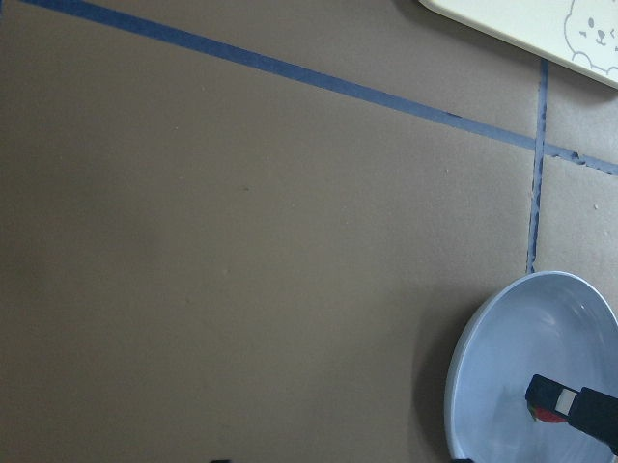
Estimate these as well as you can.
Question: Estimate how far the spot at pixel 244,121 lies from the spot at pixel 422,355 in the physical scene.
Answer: 21.0 centimetres

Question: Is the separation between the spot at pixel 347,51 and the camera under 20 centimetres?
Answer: no

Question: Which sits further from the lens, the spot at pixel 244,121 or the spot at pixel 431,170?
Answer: the spot at pixel 431,170

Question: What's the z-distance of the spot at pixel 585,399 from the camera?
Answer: 31.7 centimetres

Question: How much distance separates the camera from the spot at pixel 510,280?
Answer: 37.2 centimetres

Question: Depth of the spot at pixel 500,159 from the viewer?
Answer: 37.1 centimetres

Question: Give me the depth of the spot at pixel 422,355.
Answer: 33.3 centimetres

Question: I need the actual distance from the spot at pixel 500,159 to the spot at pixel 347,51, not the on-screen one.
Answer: 15.8 centimetres

